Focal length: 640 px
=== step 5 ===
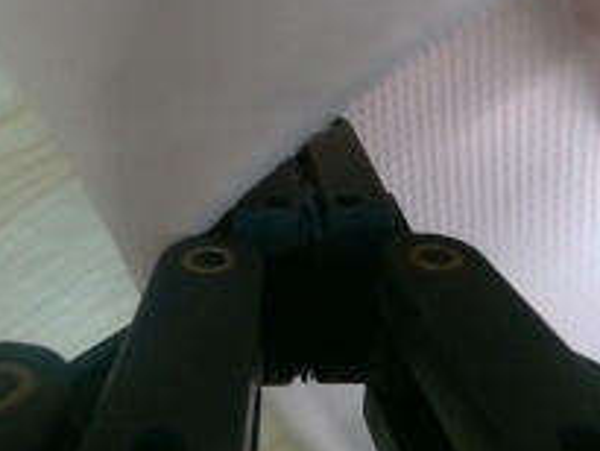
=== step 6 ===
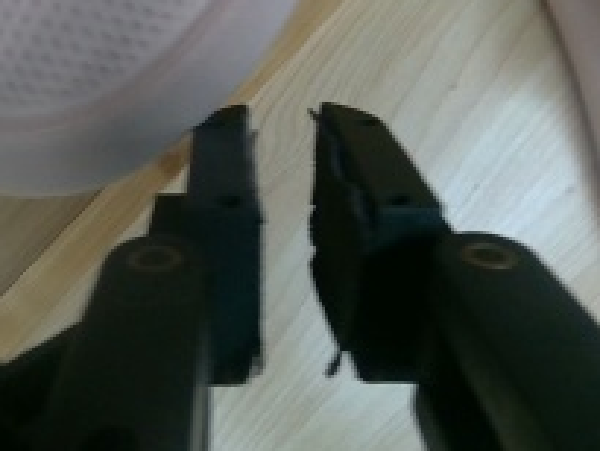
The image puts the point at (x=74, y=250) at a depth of 289 mm.
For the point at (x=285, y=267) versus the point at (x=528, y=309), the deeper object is the point at (x=285, y=267).
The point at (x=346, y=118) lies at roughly 117 mm from the camera.
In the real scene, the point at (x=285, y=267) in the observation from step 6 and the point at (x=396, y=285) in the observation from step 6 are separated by 216 mm, point to point.
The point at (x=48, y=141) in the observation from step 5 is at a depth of 129 mm.
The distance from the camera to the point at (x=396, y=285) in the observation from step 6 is 89 mm.
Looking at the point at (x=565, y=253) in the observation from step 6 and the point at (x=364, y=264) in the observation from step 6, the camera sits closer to the point at (x=364, y=264) in the observation from step 6.
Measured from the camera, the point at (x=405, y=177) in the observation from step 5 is 142 mm away.
